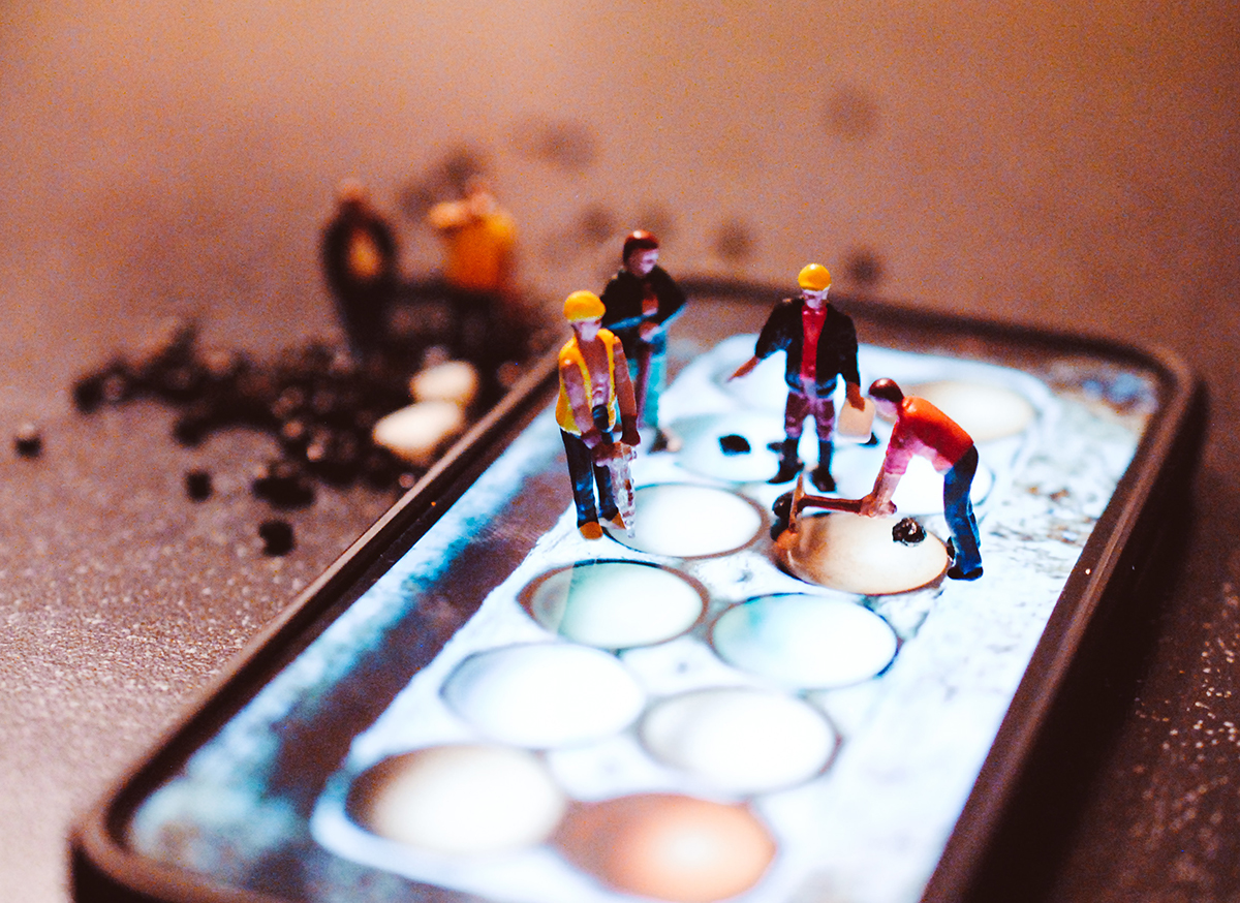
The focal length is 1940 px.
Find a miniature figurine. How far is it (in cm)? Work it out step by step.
Position in the image: (593, 410)
Endpoints: (588, 291), (597, 537)
Size in pixels = sqrt((597 - 588)^2 + (537 - 291)^2) = 246 px
True size: about 2.0 cm
Distance = focal length * true size / size in pixels = 1940 * 2.0 / 246 = 15.8 cm
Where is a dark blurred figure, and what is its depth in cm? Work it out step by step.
Position in the image: (360, 268)
Endpoints: (352, 179), (367, 357)
Size in pixels = sqrt((367 - 352)^2 + (357 - 179)^2) = 179 px
True size: about 1.9 cm
Distance = focal length * true size / size in pixels = 1940 * 1.9 / 179 = 20.6 cm
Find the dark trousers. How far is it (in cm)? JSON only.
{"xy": [962, 511], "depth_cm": 15.6}
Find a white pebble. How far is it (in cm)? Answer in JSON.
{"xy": [420, 431], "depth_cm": 19.0}
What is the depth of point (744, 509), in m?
0.168
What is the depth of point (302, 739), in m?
0.146
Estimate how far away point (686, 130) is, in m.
0.255
